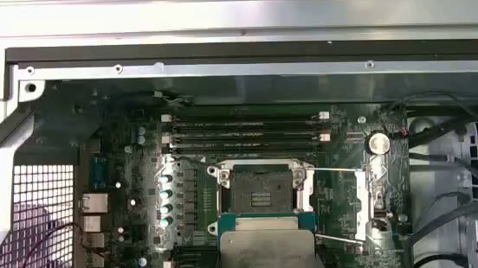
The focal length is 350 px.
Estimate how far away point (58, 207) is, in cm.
27.4
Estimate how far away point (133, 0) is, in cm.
37.1
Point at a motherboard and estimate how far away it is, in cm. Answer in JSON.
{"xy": [171, 169], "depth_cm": 33.2}
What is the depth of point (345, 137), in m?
0.332
